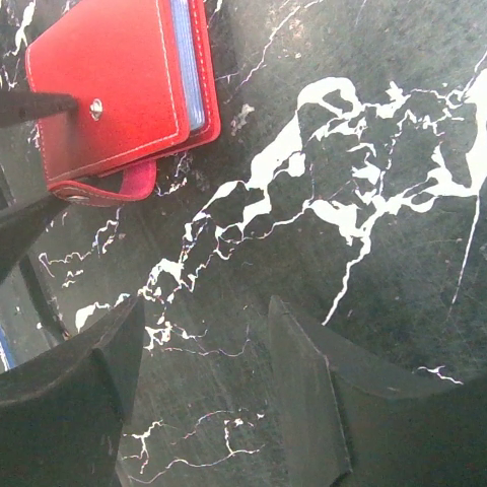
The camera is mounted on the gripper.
the red card holder seen at (101, 58) L-R distance from jaws:
Left: 4 centimetres.
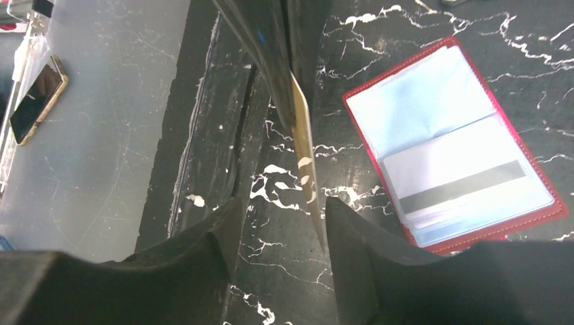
the card holder seen at (471, 192) L-R distance from jaws:
Right: 14 centimetres.
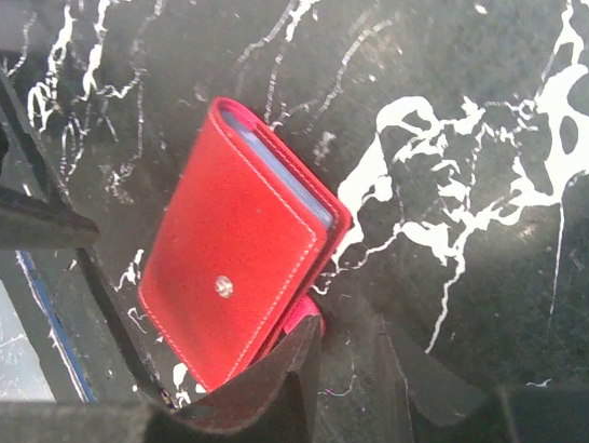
the red card holder seen at (245, 245) L-R distance from jaws:
Left: 4 centimetres.
